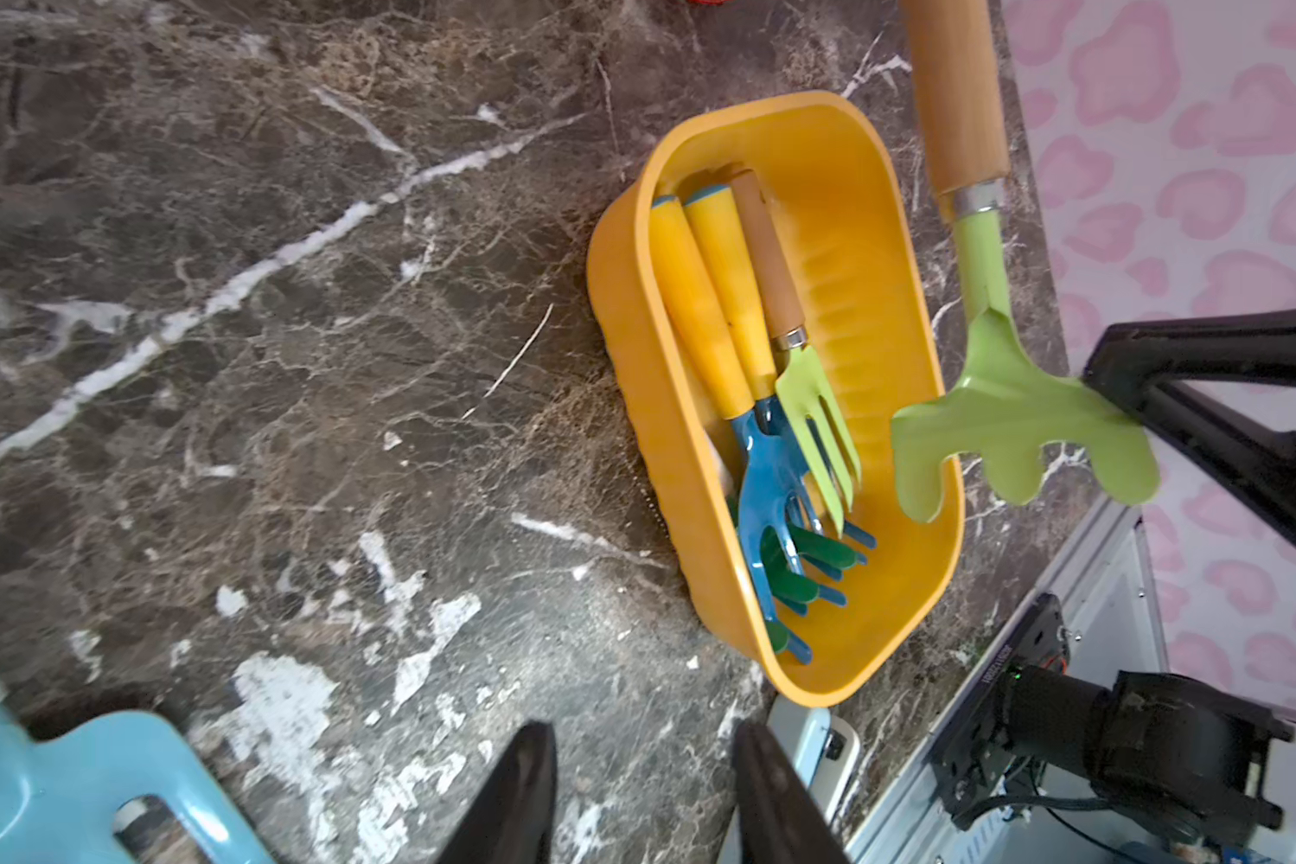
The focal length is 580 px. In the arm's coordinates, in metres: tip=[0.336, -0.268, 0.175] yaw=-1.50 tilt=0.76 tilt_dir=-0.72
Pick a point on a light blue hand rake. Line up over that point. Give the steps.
Light blue hand rake: pixel (31, 815)
Going straight down, the gripper lands at: (412, 578)
Offset right in the picture ≈ -0.105 m
Offset up in the picture ≈ -0.050 m
Picture right, in the arm's axes = (cos(yaw), sin(yaw)) = (cos(-1.50), sin(-1.50)) = (0.071, -0.997)
Picture up, in the arm's axes = (-sin(yaw), cos(yaw)) = (0.997, 0.071)
Move = offset right · picture right + offset up · picture up = -0.105 · (0.071, -0.997) + (-0.050) · (0.997, 0.071) = (-0.057, 0.101) m
Target = tip + move = (0.336, -0.268) + (-0.057, 0.101) = (0.279, -0.167) m
Length of the move = √((-0.057)² + 0.101²) = 0.116 m
Lined up already (within 0.02 m)? 0.116 ≥ 0.02, so no
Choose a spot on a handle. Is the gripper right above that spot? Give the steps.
Handle: pixel (676, 260)
Going straight down, the gripper lands at: (412, 578)
Offset right in the picture ≈ 0.104 m
Offset up in the picture ≈ 0.127 m
Picture right, in the arm's axes = (cos(yaw), sin(yaw)) = (cos(-1.50), sin(-1.50)) = (0.071, -0.997)
Picture up, in the arm's axes = (-sin(yaw), cos(yaw)) = (0.997, 0.071)
Move = offset right · picture right + offset up · picture up = 0.104 · (0.071, -0.997) + 0.127 · (0.997, 0.071) = (0.134, -0.095) m
Target = tip + move = (0.336, -0.268) + (0.134, -0.095) = (0.470, -0.363) m
Length of the move = √(0.134² + (-0.095)²) = 0.164 m
Lined up (within 0.02 m)? 0.164 ≥ 0.02, so no
